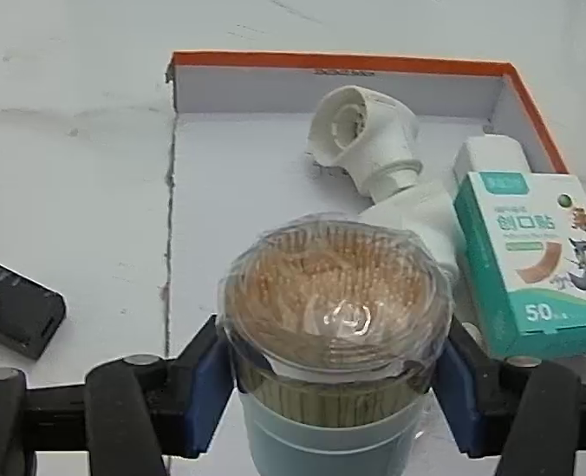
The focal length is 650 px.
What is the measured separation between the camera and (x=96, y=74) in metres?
0.45

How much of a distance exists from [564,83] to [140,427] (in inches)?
19.77

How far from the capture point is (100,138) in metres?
0.41

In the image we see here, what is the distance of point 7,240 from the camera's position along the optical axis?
35.2 cm

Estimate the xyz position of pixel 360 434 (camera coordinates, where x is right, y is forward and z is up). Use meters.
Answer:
(0.014, 0.131, -0.041)

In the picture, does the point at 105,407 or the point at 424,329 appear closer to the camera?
the point at 105,407

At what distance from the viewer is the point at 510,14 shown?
0.56 m

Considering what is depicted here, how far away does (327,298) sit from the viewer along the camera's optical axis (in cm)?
13.0

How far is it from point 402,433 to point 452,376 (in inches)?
0.94

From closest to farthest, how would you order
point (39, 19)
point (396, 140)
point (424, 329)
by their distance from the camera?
1. point (424, 329)
2. point (396, 140)
3. point (39, 19)

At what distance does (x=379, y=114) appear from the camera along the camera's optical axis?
35.7cm

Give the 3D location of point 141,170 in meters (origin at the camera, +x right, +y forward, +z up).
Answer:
(-0.094, 0.394, 0.041)

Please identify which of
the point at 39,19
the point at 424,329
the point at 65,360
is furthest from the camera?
the point at 39,19

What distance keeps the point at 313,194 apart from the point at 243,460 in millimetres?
168

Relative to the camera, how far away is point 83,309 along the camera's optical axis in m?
0.33

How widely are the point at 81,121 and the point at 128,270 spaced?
129 millimetres

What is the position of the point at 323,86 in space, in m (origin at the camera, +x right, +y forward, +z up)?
(0.020, 0.417, 0.099)

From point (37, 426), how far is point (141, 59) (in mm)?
408

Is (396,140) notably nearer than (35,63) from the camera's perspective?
Yes

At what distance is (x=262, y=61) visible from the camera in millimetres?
401

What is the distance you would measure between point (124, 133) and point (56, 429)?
339mm

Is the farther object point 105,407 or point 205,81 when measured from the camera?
point 205,81

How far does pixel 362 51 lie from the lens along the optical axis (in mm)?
494
